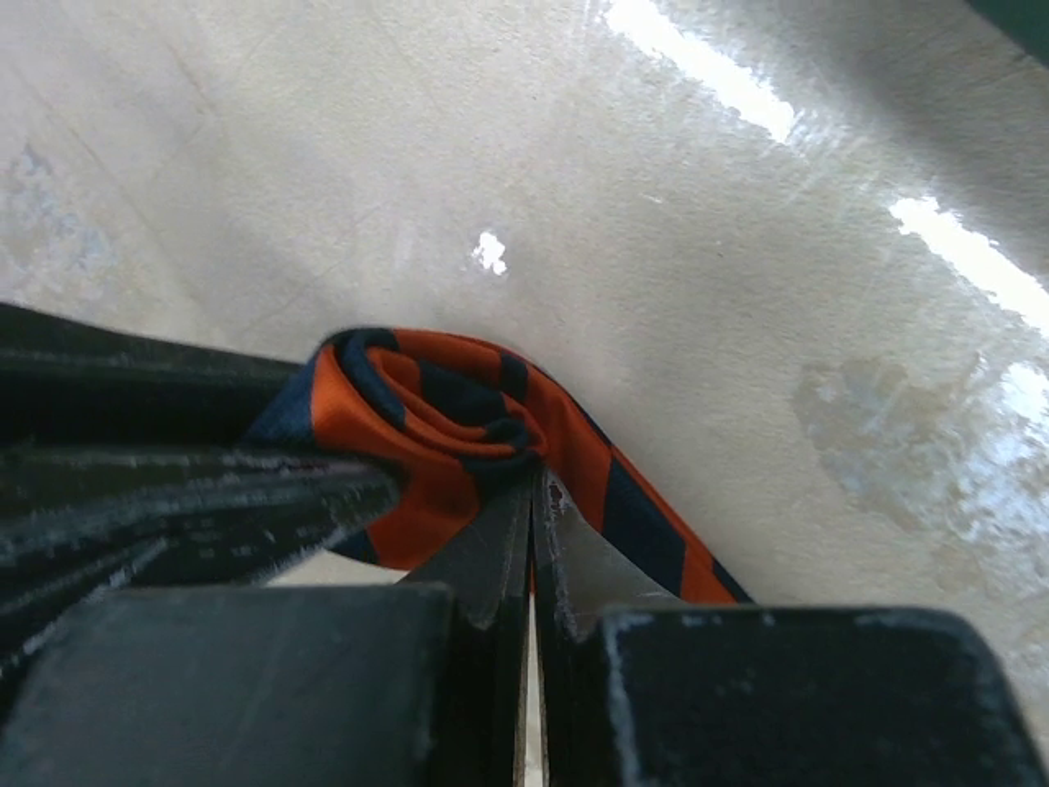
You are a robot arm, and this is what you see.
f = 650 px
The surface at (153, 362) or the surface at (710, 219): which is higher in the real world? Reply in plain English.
The surface at (153, 362) is higher.

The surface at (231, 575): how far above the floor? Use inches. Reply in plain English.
It's 2.9 inches up.

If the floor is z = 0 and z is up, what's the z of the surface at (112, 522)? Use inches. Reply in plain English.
Its height is 3.7 inches.

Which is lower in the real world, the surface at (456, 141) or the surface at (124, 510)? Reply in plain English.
It's the surface at (456, 141).

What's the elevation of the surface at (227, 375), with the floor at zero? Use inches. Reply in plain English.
It's 2.7 inches up.

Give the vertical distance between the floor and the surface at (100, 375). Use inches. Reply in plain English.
Its height is 3.4 inches.

